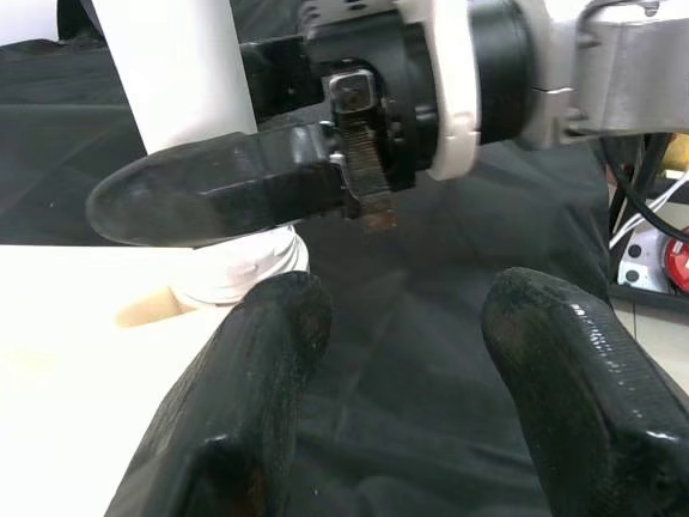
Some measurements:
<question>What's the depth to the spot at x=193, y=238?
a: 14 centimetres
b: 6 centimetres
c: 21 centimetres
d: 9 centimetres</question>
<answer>a: 14 centimetres</answer>
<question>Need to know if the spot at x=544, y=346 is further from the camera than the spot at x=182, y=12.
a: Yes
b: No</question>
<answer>b: No</answer>
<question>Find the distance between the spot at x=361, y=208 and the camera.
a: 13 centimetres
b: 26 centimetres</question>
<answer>a: 13 centimetres</answer>
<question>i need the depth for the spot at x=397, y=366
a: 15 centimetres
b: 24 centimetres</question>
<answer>b: 24 centimetres</answer>
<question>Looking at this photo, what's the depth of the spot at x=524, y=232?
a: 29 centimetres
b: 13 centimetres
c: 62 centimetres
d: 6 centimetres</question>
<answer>a: 29 centimetres</answer>
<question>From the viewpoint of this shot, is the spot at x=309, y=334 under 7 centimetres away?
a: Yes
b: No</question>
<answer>b: No</answer>
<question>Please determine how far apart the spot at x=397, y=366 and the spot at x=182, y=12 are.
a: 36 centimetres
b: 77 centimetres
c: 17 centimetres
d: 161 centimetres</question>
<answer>c: 17 centimetres</answer>
